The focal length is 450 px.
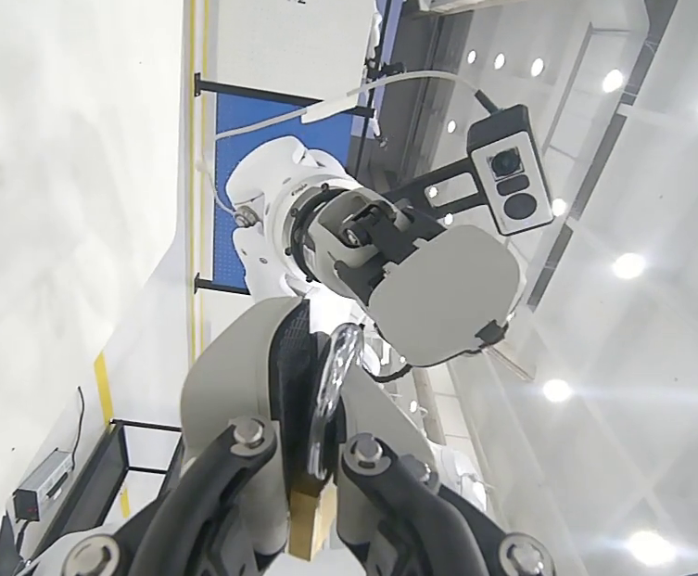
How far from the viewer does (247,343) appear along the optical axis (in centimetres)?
10.6

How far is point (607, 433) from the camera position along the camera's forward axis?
378.9 centimetres

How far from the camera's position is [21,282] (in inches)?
11.95

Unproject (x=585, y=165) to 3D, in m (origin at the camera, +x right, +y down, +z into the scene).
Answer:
(2.197, -1.131, 4.360)

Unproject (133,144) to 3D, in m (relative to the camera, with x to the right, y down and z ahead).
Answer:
(-0.235, -0.157, 0.483)

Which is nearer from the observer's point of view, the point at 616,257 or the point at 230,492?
the point at 230,492

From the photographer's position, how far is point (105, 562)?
0.065 m

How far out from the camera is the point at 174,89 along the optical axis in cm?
59.9

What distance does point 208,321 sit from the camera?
3.680m

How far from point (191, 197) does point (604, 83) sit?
12.222 feet

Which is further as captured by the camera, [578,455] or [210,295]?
[578,455]

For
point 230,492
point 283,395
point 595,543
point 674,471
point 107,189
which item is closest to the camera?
point 230,492

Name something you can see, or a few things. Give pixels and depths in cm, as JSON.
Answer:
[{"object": "silver shackle", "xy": [334, 387], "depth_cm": 11.2}]

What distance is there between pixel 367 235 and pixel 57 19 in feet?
0.935

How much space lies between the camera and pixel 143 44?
46.7 centimetres

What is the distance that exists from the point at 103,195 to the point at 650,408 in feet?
13.743

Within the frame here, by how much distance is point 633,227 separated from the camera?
3.750 m

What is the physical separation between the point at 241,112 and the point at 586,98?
10.771 feet
